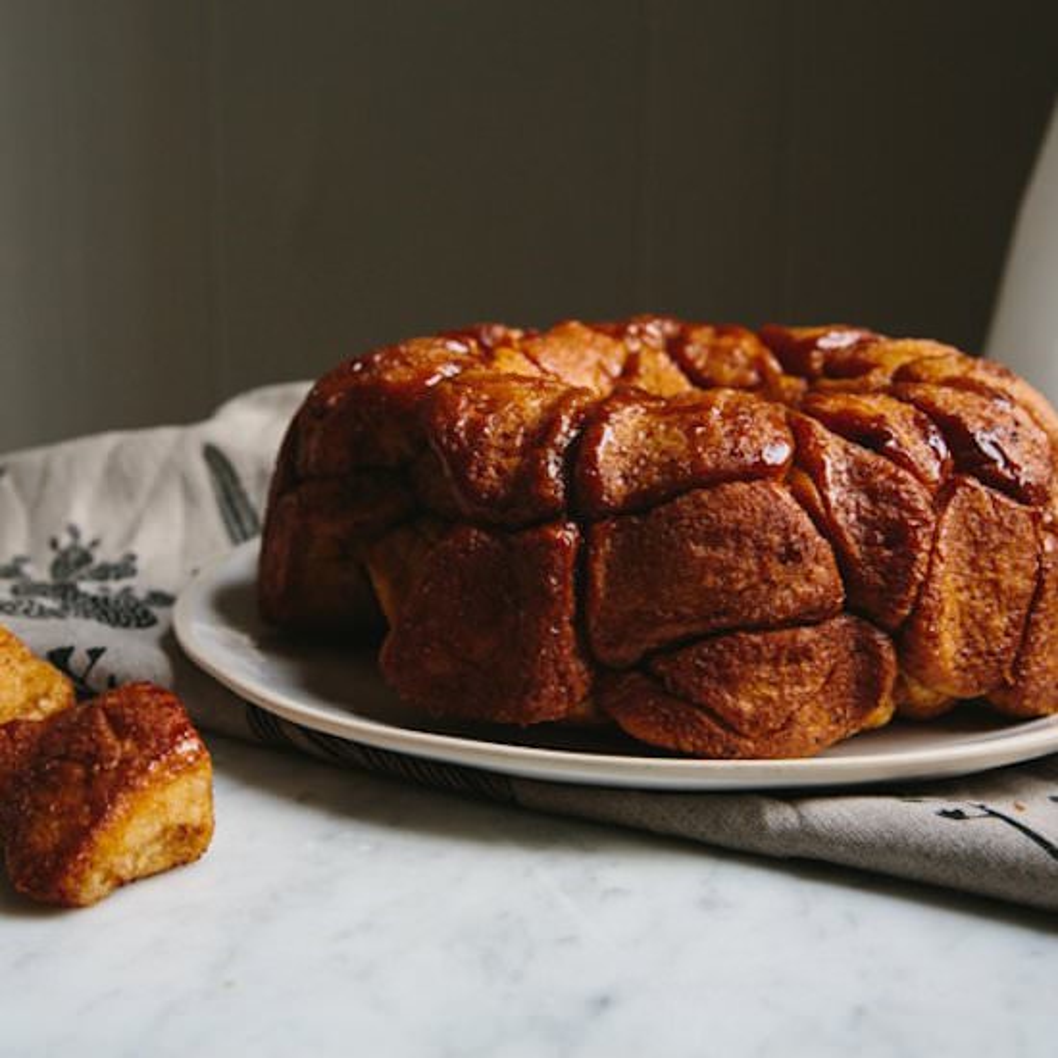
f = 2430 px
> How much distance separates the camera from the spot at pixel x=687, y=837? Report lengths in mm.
571 millimeters.
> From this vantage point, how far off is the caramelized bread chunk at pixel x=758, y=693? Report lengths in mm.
583 millimeters.
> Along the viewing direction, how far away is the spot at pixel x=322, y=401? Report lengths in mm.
664 millimeters.
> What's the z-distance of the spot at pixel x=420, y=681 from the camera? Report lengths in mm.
604 millimeters.
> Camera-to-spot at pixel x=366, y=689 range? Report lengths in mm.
641 millimeters.
